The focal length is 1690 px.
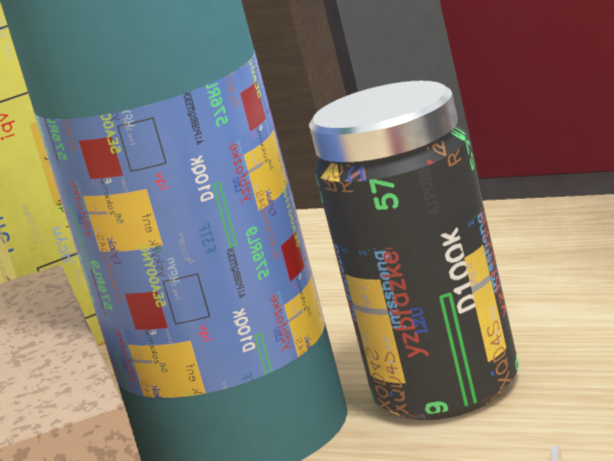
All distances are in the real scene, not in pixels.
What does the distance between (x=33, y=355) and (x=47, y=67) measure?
0.117 metres

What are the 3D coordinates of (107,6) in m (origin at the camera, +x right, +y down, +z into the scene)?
(-0.071, -0.079, 0.600)

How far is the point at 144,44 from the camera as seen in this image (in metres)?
0.606

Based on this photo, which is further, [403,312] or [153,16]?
[403,312]

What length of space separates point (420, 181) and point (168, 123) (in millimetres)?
97

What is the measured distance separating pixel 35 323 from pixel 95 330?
0.461 ft

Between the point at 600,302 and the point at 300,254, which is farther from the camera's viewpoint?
the point at 600,302

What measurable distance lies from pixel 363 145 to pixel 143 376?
0.409 feet

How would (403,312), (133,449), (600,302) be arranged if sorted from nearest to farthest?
1. (133,449)
2. (403,312)
3. (600,302)

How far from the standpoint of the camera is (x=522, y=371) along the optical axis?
69.4 cm

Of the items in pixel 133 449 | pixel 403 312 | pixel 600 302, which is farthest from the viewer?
pixel 600 302

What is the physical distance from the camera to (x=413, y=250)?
0.641 m

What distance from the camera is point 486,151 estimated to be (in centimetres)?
370.2

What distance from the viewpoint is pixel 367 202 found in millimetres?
637

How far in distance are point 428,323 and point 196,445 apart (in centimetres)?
10.2

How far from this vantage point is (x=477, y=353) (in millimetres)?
659

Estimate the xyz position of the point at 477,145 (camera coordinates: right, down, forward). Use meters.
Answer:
(0.373, -0.186, 3.708)

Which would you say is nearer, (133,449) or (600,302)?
(133,449)

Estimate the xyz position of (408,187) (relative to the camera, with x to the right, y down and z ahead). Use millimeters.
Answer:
(38, -16, 633)

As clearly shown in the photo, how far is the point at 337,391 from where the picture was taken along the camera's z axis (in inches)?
26.98

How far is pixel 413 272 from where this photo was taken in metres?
0.643

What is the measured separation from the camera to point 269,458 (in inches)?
26.00

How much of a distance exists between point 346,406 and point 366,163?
0.118 metres
